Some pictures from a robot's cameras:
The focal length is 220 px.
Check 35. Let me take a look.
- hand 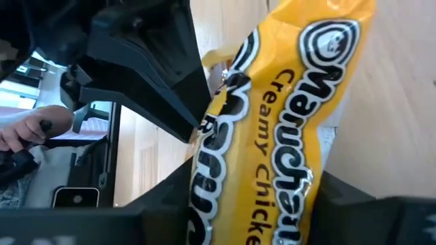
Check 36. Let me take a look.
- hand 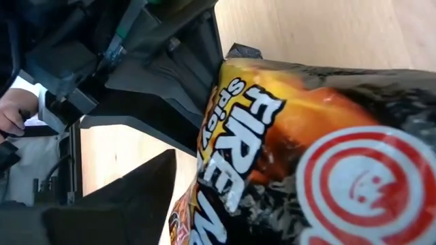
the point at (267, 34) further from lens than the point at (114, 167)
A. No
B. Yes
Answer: A. No
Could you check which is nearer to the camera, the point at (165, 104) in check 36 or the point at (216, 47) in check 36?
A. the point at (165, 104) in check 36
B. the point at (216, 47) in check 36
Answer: B. the point at (216, 47) in check 36
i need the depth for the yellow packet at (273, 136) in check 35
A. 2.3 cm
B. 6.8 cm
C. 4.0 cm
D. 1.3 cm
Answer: B. 6.8 cm
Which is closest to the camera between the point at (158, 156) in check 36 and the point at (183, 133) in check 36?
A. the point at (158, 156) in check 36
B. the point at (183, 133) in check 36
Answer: A. the point at (158, 156) in check 36
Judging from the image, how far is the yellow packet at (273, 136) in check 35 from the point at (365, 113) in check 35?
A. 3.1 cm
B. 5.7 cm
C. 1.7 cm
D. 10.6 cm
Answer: B. 5.7 cm
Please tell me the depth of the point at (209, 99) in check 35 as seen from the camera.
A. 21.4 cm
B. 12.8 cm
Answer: B. 12.8 cm
